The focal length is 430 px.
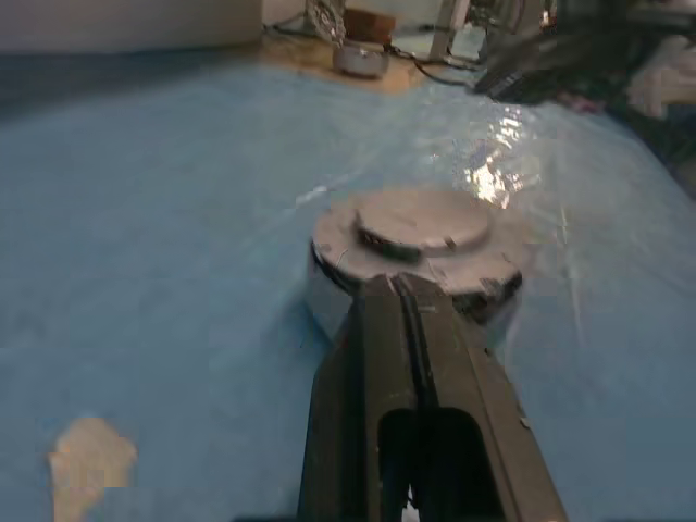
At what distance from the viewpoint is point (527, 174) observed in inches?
15.71

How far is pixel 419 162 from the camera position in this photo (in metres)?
0.382

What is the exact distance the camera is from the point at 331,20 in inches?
28.67

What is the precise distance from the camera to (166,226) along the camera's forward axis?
9.27 inches

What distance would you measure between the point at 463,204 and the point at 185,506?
6.01 inches

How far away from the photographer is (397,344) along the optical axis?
0.226ft

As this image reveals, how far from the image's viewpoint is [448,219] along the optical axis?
17.6 centimetres

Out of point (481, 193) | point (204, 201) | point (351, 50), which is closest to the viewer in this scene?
point (204, 201)

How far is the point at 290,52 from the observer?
2.604ft

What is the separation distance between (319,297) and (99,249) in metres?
0.121

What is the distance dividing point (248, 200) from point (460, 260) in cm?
16.3

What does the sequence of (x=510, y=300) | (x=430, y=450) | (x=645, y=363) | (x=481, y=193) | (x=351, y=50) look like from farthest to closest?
(x=351, y=50), (x=481, y=193), (x=645, y=363), (x=510, y=300), (x=430, y=450)

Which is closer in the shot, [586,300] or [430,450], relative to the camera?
[430,450]

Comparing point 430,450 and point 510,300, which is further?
point 510,300

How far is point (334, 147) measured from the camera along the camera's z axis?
1.258ft

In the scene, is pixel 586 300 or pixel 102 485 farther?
pixel 586 300

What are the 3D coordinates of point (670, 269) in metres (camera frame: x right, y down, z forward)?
(0.214, 0.004, 0.283)

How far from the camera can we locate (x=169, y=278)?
0.650ft

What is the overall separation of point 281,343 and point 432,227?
3.01 inches

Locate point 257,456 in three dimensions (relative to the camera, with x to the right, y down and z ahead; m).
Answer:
(-0.029, 0.061, 0.133)

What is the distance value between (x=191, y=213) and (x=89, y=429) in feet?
0.471

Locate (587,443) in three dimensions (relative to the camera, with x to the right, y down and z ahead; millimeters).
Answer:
(89, 68, 159)

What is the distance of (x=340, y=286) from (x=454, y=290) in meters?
0.039
